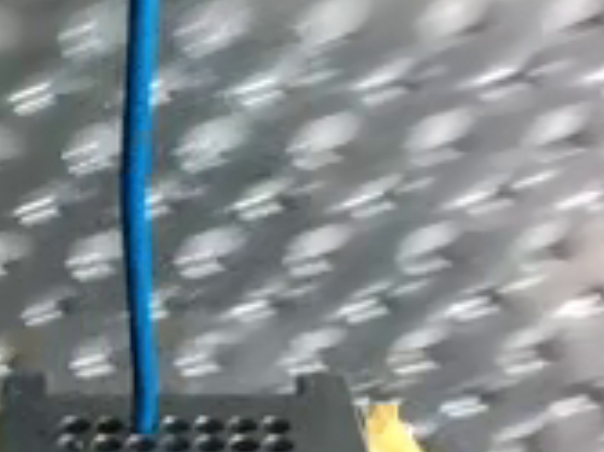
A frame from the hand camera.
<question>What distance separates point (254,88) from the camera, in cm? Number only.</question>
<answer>19.0</answer>
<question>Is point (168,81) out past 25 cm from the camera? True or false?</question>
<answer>false</answer>
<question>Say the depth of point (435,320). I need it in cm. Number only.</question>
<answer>20.6</answer>
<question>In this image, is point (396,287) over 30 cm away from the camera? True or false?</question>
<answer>false</answer>
